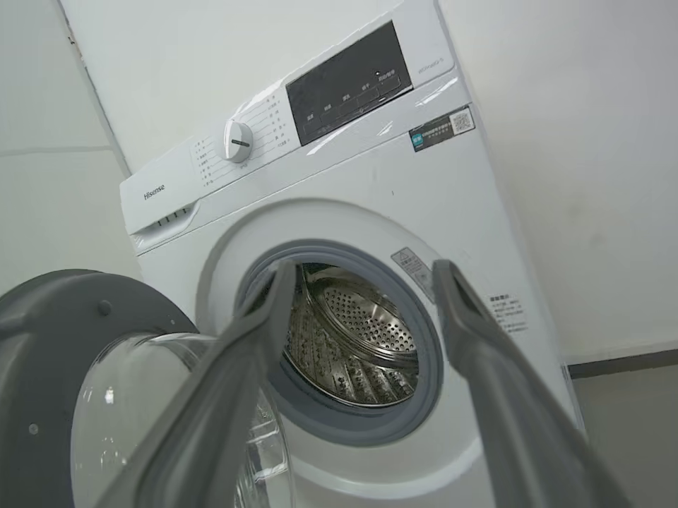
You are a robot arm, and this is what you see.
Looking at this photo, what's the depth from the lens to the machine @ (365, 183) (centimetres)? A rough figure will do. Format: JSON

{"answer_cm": 41}

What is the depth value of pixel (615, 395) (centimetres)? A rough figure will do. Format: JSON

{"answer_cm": 80}

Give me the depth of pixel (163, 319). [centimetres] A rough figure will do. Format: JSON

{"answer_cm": 46}

